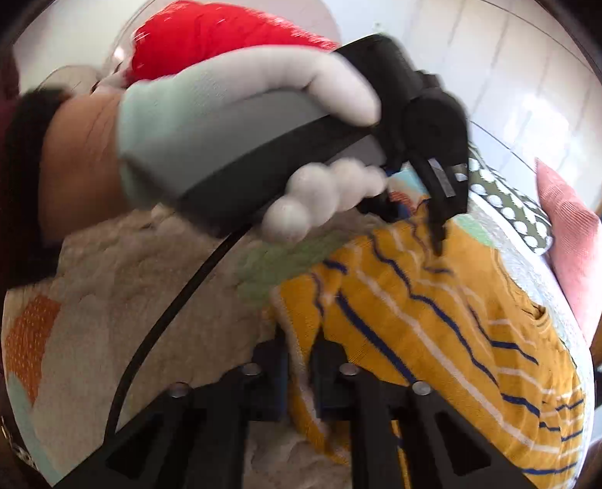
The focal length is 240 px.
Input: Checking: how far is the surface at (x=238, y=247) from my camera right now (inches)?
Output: About 6 in from the camera.
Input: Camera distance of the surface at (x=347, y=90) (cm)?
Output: Close to 6 cm.
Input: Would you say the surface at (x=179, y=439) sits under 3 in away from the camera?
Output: Yes.
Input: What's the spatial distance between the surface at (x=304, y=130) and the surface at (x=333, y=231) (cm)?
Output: They're about 13 cm apart.
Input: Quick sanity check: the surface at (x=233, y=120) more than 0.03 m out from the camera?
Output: Yes.
